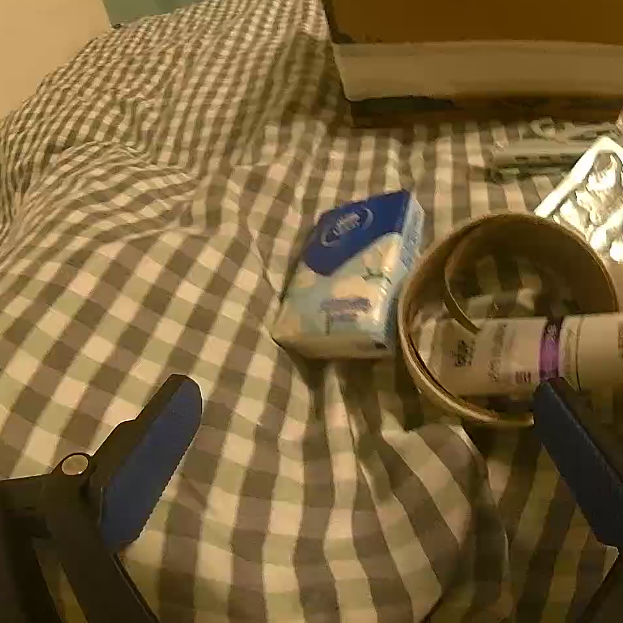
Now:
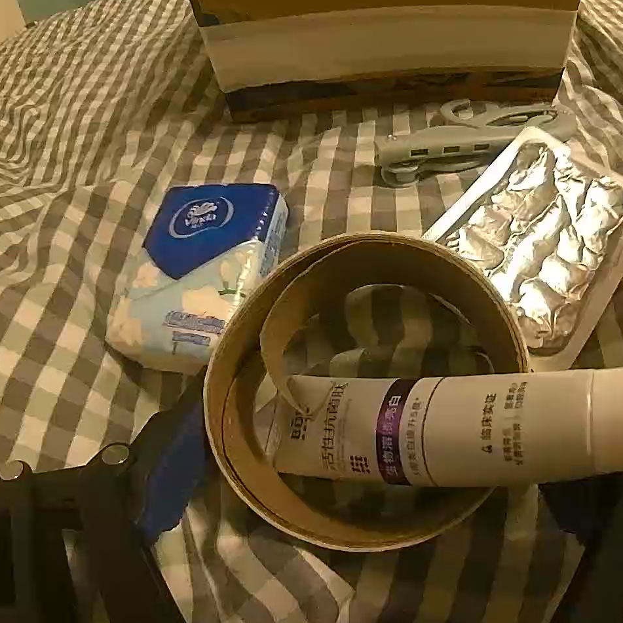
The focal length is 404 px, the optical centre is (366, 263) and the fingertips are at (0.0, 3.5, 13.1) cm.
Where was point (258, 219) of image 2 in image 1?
[397, 219]
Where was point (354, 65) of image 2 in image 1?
[460, 85]
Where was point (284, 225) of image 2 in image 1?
[421, 219]
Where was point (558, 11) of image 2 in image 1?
[621, 46]
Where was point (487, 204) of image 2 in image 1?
[573, 199]
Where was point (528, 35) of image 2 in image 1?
[597, 66]
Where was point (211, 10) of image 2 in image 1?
[347, 31]
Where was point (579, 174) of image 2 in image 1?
out of view
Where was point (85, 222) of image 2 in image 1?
[244, 194]
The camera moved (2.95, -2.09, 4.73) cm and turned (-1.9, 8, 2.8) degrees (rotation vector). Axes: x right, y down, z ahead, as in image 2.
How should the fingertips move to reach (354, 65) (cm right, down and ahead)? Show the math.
Match in image 1: (460, 85)
Lens distortion: too large to triangulate
Depth ≈ 20.3 cm
Right of the camera ≈ -0.7 cm
Down from the camera ≈ -10.9 cm
Offset = (right, down, depth) - fingertips = (-0.7, -10.9, 20.3) - (0.0, 3.5, 13.1) = (-0.7, -14.4, 7.2) cm
Is that point where the fingertips would close? no
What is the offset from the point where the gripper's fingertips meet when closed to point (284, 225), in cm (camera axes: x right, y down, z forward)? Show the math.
Match in image 1: (421, 219)
Lens distortion: small
With the camera's turn undone = (421, 219) rotated by (1.9, -8, -2.8) degrees = (362, 205)
Shift in x = 362 - 284 = 78 px
Pixels from centre = 362 - 366 = -4 px
Depth = (focal length × move right - pixels from centre × move ahead) / shift = (404 × 2.95 - (-4) × 4.73) / 78 = (1191.8 - (-18.92)) / 78 = 1210.72 / 78 = 15.5 cm
Right of the camera = (x - centre x) × depth / focal length = (284 - 366) × 15.5 / 404 = -3.1 cm
Down from the camera = (y - centre y) × depth / focal length = (225 - 263) × 15.5 / 404 = -1.5 cm
Offset = (right, down, depth) - fingertips = (-3.1, -1.5, 15.5) - (0.0, 3.5, 13.1) = (-3.1, -5.0, 2.4) cm
Is that point where the fingertips would close? no
